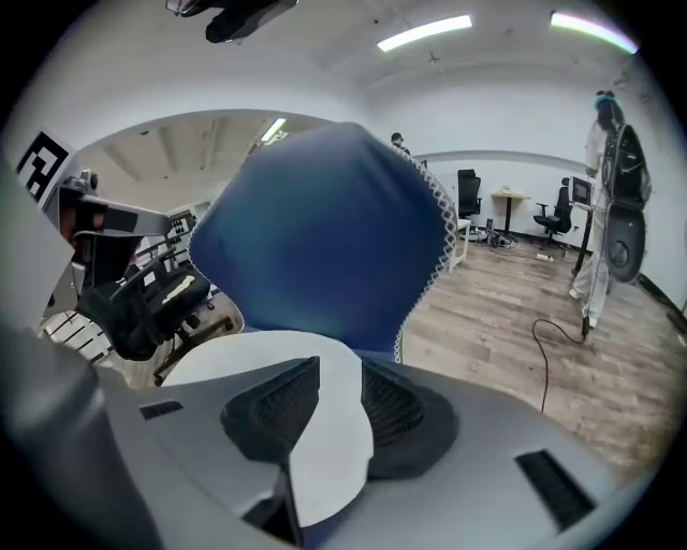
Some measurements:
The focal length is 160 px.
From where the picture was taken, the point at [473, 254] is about 156 cm away.
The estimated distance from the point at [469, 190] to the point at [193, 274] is 359 cm.
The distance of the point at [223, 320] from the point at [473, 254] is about 244 cm.
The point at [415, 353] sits 69 cm from the camera.
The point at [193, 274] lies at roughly 72 cm from the camera.
